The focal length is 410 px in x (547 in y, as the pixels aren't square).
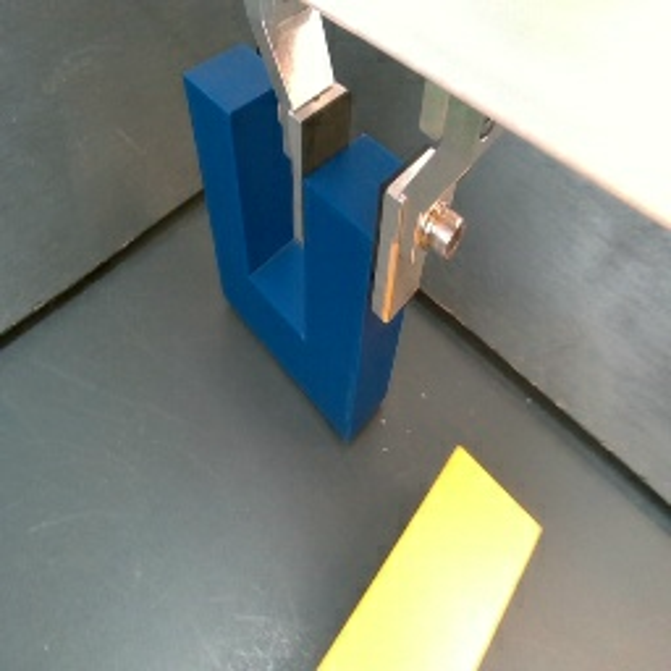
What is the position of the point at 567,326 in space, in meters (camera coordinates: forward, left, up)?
(0.210, -0.123, 0.005)

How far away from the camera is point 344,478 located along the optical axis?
0.651ft

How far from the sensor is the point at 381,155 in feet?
0.495

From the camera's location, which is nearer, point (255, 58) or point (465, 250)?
point (255, 58)

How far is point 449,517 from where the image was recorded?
0.154 meters

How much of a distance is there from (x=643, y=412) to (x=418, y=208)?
6.19 inches

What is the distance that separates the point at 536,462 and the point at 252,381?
0.149 meters

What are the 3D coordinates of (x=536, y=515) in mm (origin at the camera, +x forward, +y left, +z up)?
(194, -99, -63)

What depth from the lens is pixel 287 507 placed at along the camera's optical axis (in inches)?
7.52

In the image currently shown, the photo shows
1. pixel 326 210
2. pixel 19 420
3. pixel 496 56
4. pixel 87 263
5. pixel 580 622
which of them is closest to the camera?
pixel 496 56

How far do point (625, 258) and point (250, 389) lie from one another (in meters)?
0.194

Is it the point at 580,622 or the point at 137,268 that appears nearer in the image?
the point at 580,622

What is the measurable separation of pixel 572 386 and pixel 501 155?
0.100 meters

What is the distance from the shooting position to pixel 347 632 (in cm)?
13.5

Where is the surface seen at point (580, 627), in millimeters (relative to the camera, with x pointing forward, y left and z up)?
(173, -108, -92)

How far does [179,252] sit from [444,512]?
7.77 inches

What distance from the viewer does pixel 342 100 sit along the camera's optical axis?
14.1 centimetres

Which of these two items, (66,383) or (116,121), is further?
(116,121)

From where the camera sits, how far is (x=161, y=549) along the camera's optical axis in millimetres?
179

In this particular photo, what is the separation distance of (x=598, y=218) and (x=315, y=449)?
16.6 centimetres

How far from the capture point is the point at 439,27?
72mm

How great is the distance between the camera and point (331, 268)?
0.154 meters

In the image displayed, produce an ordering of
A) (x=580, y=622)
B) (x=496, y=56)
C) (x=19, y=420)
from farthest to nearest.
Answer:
(x=19, y=420) → (x=580, y=622) → (x=496, y=56)
